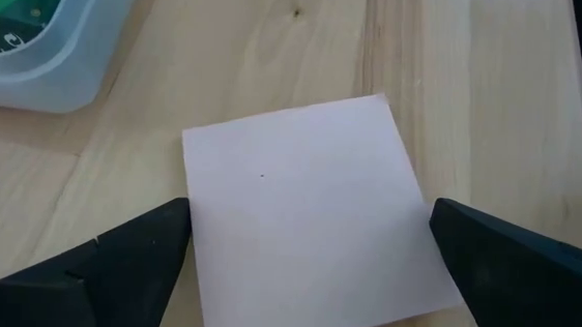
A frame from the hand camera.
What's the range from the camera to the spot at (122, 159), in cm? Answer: 11.5 centimeters
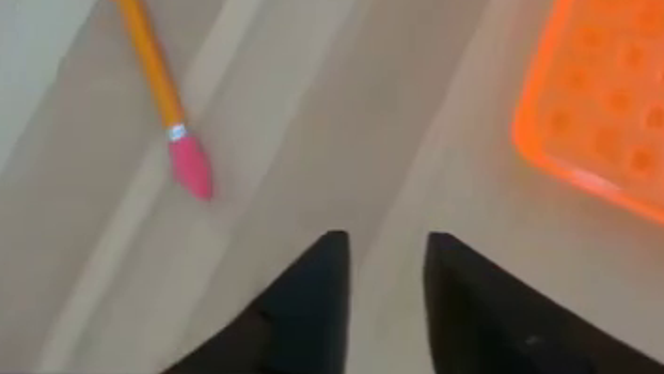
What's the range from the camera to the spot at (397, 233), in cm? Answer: 23.2 centimeters
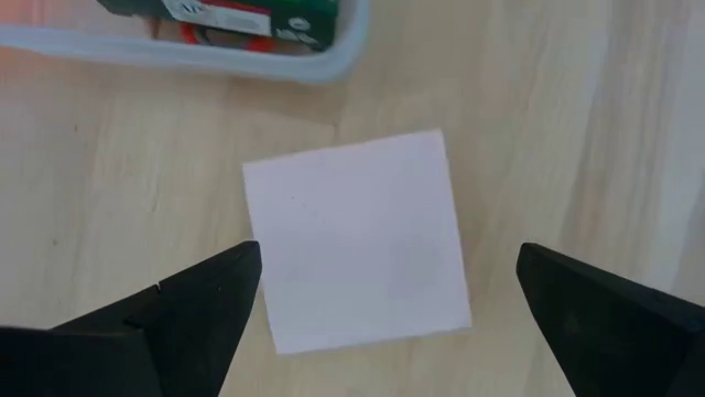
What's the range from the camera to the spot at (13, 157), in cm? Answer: 14.4 centimeters
